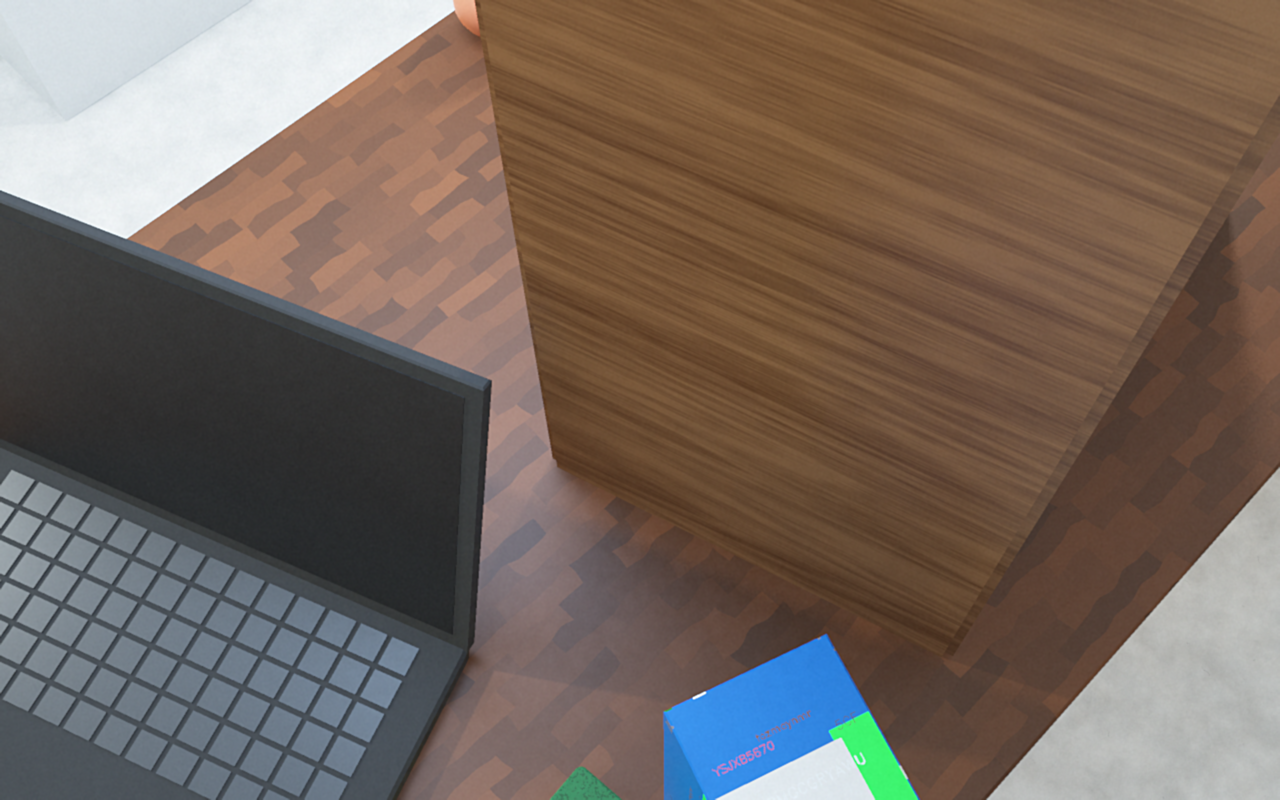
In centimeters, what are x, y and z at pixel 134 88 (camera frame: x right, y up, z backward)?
(-73.2, 45.1, -194.0)

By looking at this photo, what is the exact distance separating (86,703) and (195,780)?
7.5cm

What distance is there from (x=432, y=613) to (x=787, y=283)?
0.303 metres

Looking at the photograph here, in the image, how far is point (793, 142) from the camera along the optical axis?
427mm

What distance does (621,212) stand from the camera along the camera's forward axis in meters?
0.513

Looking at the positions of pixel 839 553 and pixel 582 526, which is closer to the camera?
pixel 839 553

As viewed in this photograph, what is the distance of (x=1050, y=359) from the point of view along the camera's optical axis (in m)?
0.452

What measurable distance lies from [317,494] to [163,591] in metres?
0.122

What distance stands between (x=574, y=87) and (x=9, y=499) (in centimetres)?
47.1

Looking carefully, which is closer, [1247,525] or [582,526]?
[582,526]

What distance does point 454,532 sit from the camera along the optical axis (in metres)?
0.649

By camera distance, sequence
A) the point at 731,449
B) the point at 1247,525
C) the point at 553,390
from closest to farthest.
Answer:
the point at 731,449 → the point at 553,390 → the point at 1247,525

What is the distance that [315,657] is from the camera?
2.319 feet

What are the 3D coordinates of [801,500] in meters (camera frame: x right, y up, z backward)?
(0.077, -0.048, -0.642)

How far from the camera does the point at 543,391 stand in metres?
0.701

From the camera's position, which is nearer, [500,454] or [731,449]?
[731,449]

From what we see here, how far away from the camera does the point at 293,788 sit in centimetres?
67.5

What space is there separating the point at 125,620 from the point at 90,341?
15.5 cm

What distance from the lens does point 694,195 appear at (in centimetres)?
47.9

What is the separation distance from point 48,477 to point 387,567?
8.74 inches

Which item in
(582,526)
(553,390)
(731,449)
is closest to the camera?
(731,449)

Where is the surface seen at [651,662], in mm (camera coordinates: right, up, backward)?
(6, -140, -716)

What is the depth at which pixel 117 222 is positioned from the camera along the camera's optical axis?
1827mm
